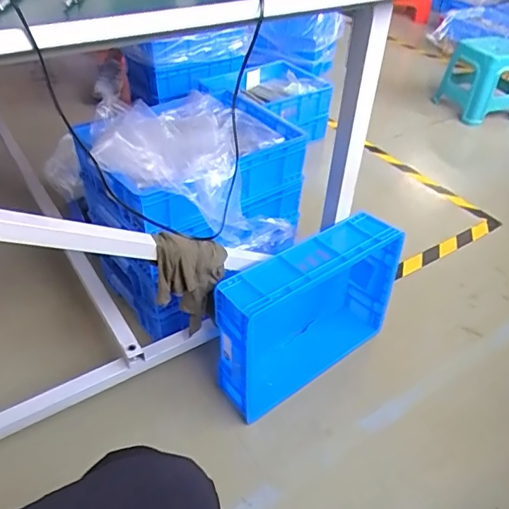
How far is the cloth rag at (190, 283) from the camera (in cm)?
89.9
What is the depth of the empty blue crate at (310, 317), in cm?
99.4
